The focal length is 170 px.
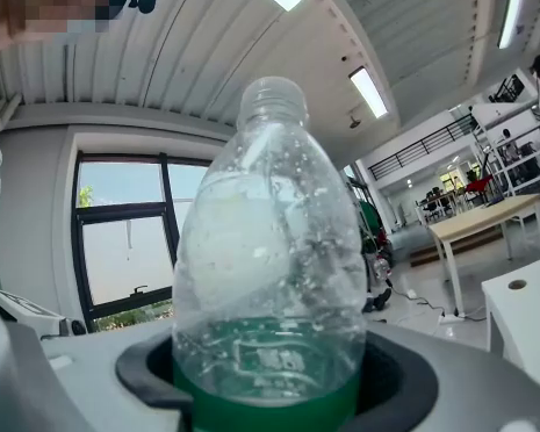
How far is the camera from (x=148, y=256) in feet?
4.541

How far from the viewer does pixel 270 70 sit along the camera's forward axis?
5.107ft

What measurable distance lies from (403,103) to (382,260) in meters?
2.768

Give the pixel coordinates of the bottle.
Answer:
(268,282)

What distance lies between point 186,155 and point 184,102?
61.1 cm

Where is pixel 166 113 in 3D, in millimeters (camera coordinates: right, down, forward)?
(-1090, -1107, 1584)

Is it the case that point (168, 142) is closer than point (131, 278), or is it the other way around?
point (131, 278)

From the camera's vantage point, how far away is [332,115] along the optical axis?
2.533 m

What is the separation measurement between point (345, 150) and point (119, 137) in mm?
4093

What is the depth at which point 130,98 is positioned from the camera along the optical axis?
1267mm

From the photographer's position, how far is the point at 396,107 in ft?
7.377

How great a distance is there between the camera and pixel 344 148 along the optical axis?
3.681m

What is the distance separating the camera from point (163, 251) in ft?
4.884

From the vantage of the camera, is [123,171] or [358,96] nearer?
[123,171]

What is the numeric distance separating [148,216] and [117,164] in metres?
0.703

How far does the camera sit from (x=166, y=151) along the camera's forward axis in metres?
1.802

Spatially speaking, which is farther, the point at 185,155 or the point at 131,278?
the point at 185,155

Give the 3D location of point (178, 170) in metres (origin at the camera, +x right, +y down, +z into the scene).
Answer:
(-1.100, -0.564, 1.958)
